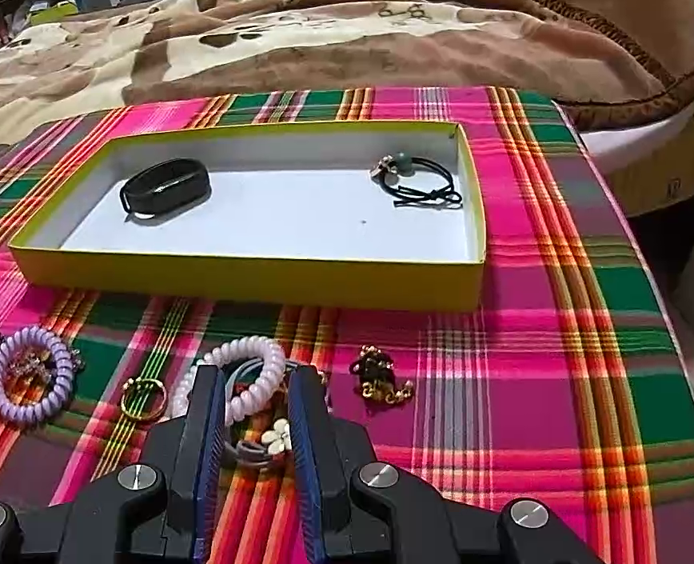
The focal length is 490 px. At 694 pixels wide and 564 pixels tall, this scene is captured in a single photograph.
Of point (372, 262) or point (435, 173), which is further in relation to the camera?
point (435, 173)

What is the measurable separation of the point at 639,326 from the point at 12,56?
1479 millimetres

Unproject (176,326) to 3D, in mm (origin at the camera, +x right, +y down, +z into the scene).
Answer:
(-90, 24, 251)

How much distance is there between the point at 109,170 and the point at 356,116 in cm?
22.1

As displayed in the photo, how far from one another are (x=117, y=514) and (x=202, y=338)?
0.18 meters

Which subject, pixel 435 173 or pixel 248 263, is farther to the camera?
pixel 435 173

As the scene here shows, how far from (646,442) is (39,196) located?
1.555ft

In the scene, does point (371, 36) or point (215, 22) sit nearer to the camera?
point (371, 36)

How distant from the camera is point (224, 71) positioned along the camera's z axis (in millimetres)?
726

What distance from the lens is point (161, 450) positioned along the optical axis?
0.08 m

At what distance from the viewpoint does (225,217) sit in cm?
32.0

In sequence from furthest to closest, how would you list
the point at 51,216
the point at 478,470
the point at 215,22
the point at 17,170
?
the point at 215,22 → the point at 17,170 → the point at 51,216 → the point at 478,470

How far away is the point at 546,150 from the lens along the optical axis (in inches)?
14.35

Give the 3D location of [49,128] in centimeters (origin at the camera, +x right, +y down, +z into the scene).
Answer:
(-35.7, -18.8, 49.8)

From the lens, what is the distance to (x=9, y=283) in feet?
0.93

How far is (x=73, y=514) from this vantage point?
0.06 m

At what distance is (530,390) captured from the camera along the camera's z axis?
209 millimetres

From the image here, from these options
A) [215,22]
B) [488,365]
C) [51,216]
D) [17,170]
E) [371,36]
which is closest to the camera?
[488,365]

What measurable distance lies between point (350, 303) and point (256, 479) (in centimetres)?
10.3

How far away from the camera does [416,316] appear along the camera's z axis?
0.810 ft

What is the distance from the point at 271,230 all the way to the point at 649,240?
97.0cm

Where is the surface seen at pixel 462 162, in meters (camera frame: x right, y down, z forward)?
(0.080, -0.078, 0.319)

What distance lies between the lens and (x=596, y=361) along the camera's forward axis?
21.6 centimetres
